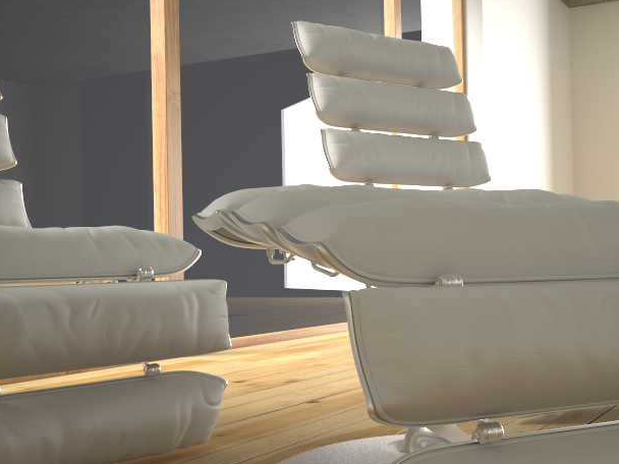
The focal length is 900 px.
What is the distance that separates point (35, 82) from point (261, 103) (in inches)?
47.1

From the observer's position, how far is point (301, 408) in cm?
203

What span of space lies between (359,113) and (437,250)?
1464 mm

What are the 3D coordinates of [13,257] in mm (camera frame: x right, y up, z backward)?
(-433, -39, -1369)

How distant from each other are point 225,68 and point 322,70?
1.27 meters

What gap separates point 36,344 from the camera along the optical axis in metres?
1.27

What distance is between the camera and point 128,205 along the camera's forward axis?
123 inches

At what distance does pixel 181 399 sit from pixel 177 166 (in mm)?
1914

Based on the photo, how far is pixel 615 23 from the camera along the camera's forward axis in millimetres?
7321

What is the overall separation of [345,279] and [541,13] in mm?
3471

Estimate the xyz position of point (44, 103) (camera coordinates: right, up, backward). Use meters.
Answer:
(-0.80, 0.39, -2.84)

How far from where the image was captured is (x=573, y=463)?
34.3 inches

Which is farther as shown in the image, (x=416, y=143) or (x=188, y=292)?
(x=416, y=143)

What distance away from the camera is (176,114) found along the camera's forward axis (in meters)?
3.33

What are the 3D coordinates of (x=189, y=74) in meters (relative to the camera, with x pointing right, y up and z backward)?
(-0.44, 0.59, -3.44)

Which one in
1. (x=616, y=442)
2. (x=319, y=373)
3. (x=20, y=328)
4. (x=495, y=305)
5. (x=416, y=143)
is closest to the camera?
(x=495, y=305)

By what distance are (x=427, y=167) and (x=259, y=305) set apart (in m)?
1.53

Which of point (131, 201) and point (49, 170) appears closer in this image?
point (49, 170)

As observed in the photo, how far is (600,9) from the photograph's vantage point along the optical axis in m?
7.39

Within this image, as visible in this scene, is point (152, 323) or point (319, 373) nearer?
point (152, 323)

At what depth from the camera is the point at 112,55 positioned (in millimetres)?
3097

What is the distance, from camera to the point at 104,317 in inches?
53.6

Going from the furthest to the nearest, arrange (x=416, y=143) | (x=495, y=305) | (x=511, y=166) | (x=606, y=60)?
(x=606, y=60)
(x=511, y=166)
(x=416, y=143)
(x=495, y=305)
